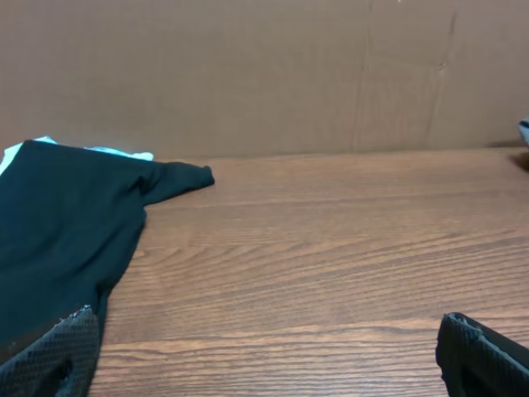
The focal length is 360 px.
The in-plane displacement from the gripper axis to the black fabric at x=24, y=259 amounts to 24.1 cm left and 13.5 cm down.
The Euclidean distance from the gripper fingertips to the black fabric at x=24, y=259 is 35.1 cm.
